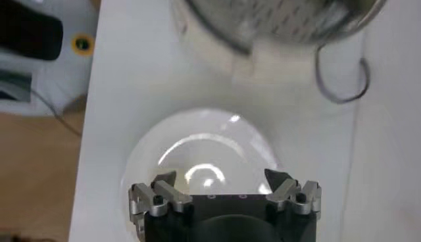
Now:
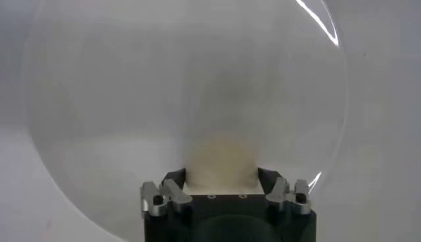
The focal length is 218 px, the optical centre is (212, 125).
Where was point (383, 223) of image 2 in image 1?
out of view
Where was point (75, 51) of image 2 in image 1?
[146, 166]
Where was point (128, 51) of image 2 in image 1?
[169, 166]
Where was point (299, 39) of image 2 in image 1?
[254, 162]
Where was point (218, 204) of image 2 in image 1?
on the gripper
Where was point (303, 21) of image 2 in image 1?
[256, 154]
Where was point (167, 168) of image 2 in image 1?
hidden
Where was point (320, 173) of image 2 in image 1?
hidden
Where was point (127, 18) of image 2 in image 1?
[171, 151]
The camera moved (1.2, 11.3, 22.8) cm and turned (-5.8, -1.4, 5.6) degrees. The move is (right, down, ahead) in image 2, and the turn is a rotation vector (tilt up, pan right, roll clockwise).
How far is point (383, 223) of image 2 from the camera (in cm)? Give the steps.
Match in image 1: out of view, so can't triangulate
Depth: about 29.6 cm
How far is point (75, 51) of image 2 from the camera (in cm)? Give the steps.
Match in image 1: (146, 166)
Lens distortion: small
Corrected for the turn = (146, 166) rotated by (5.8, 1.4, -5.6) degrees = (156, 149)
Disparity in y = 149 - 51 = 98 px
Pixels from centre = 149 - 125 = 24 px
Depth = (focal length * move down - pixels from centre * move ahead) / disparity = (218 * 11.3 - 24 * 22.8) / 98 = (2463.4 - 547.2) / 98 = 1916.2 / 98 = 19.6 cm
